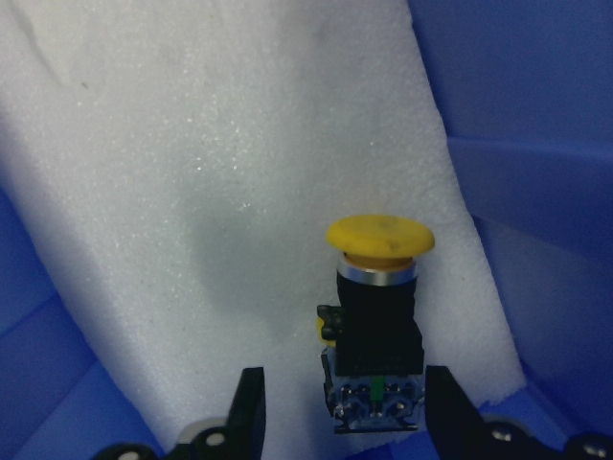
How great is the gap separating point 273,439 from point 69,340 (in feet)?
0.315

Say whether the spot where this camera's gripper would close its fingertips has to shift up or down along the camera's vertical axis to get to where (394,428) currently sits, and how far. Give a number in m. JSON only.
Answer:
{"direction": "down", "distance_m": 0.019}

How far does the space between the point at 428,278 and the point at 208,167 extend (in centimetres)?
10.1

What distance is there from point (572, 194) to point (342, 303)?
0.086 meters

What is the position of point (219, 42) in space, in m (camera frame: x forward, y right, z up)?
(0.164, -0.033, 0.070)

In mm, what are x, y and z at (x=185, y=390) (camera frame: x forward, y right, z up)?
(191, -53, -68)

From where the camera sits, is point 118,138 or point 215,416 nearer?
point 118,138

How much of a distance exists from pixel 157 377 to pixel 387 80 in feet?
0.504

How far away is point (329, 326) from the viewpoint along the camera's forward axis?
6.59 inches

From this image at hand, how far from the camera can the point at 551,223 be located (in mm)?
123

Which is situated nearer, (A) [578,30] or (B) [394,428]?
(A) [578,30]

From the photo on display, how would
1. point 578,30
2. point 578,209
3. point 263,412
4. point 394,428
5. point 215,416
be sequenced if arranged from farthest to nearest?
point 215,416 > point 394,428 > point 263,412 > point 578,209 > point 578,30

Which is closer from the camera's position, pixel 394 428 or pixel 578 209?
pixel 578 209

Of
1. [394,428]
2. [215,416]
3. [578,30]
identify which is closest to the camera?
[578,30]

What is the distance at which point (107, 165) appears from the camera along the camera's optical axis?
17.1cm

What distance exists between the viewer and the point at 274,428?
197 millimetres

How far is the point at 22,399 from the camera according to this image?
147mm

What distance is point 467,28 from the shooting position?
0.131m

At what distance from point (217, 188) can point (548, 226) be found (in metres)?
0.116

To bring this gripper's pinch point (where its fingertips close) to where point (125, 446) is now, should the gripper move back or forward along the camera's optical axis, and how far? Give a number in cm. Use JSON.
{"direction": "back", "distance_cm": 5.8}

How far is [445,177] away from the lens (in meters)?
0.179

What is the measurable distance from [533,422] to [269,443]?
116 mm

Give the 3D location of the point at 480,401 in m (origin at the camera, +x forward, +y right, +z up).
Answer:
(0.201, 0.078, -0.077)

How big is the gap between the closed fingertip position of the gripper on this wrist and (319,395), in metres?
0.039

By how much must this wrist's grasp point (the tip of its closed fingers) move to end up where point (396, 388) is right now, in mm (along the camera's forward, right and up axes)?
(8, 21, -2)

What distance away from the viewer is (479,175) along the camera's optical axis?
158mm

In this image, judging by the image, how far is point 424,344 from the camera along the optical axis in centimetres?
19.4
